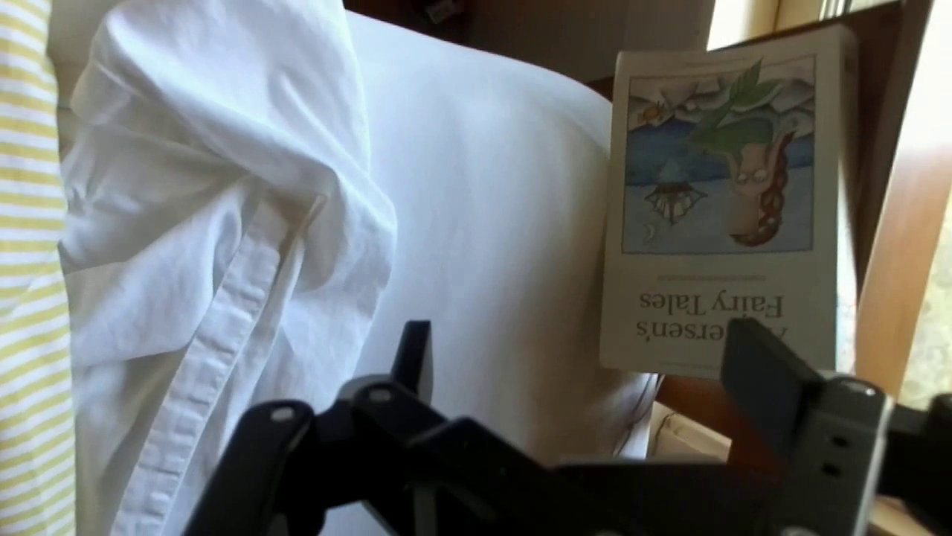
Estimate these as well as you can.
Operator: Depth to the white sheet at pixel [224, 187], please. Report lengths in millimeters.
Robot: 233 mm.
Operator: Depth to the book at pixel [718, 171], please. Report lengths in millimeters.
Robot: 325 mm.
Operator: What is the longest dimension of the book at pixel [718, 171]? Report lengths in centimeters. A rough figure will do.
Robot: 20 cm.
